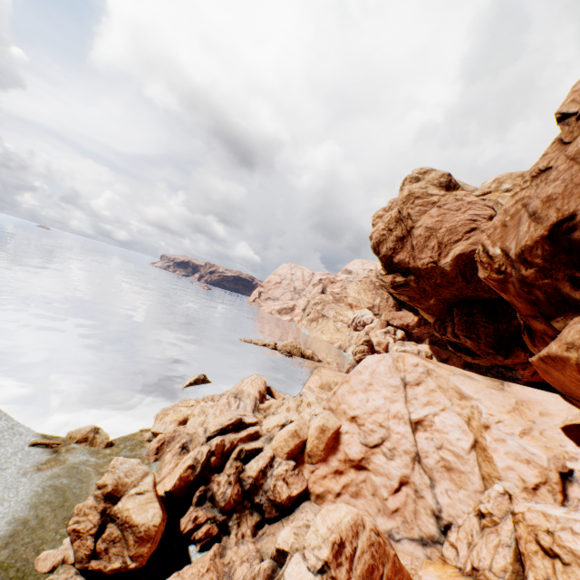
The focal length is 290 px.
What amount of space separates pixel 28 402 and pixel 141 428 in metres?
7.53

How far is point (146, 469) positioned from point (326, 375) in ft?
35.2

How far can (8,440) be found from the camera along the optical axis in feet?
49.7

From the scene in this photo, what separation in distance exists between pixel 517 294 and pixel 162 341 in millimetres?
41729

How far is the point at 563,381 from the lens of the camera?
29.1 feet

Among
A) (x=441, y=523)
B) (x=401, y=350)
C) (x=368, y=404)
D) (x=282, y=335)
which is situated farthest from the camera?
(x=282, y=335)

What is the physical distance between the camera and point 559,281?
9.89 meters

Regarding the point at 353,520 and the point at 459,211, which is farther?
the point at 459,211

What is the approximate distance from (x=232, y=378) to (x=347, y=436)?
24.3 m

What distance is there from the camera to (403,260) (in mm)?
42438

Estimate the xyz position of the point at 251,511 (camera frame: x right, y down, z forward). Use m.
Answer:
(-1.74, 10.00, 13.09)

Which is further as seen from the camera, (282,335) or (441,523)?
(282,335)

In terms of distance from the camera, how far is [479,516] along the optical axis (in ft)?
31.8

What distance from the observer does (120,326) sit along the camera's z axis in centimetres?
4288

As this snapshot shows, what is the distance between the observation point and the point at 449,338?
4581 centimetres

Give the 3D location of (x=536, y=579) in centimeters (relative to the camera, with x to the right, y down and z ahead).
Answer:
(621, 731, 732)

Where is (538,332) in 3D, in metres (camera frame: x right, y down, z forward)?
(10.23, 1.73, 11.92)

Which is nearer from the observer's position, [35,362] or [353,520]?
[353,520]

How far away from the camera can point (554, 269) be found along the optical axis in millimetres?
9938

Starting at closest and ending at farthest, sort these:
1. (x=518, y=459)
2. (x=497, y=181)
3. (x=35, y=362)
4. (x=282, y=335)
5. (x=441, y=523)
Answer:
(x=518, y=459), (x=441, y=523), (x=35, y=362), (x=497, y=181), (x=282, y=335)

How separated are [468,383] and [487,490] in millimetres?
3760

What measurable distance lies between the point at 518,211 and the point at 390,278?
3434 cm

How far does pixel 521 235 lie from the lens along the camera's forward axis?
10875 mm
